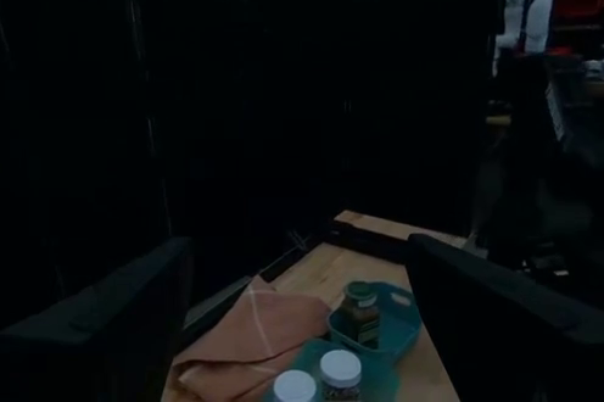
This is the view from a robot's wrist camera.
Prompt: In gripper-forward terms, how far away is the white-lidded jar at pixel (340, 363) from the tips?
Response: 25.1 centimetres

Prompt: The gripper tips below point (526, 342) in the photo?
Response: no

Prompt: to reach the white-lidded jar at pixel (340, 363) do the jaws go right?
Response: yes

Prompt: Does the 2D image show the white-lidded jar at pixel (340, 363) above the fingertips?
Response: no

